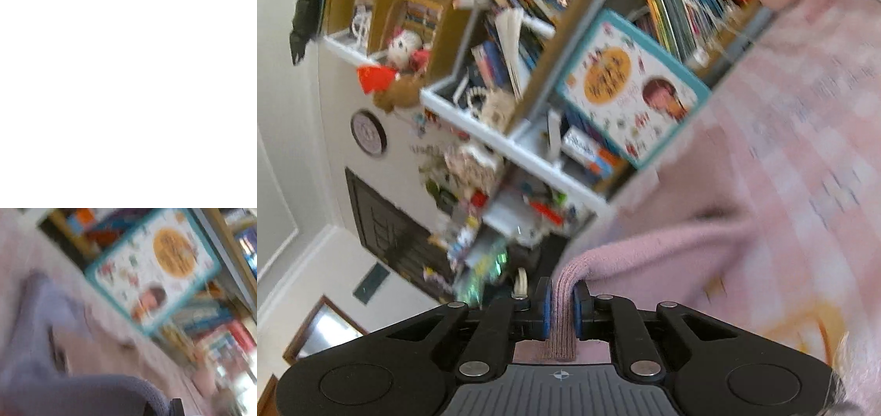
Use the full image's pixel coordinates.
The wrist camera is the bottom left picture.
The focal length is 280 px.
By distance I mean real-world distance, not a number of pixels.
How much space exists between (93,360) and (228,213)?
50.4 cm

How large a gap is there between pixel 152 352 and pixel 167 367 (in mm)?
64

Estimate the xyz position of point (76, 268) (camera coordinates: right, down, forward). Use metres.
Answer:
(-0.113, -0.094, 0.593)

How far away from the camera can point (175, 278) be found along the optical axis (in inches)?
26.98

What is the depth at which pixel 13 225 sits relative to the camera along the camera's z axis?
0.448 metres

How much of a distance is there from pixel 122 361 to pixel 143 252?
27.9 centimetres

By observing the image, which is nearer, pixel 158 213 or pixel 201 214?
pixel 158 213

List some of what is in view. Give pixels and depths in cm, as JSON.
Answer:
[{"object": "teal-framed picture book", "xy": [151, 268], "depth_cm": 65.1}]

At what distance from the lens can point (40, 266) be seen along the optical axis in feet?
1.485

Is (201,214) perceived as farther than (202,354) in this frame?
No

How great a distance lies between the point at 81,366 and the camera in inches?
13.26

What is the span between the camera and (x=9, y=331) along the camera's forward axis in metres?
0.290

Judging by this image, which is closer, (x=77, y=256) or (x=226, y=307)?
(x=77, y=256)

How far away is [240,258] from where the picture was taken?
2.172 feet

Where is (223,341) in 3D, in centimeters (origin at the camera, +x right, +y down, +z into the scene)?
(32.4, 10.1, 91.4)

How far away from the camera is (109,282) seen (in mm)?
625

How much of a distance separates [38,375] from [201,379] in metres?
0.652

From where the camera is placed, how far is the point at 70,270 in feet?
1.828
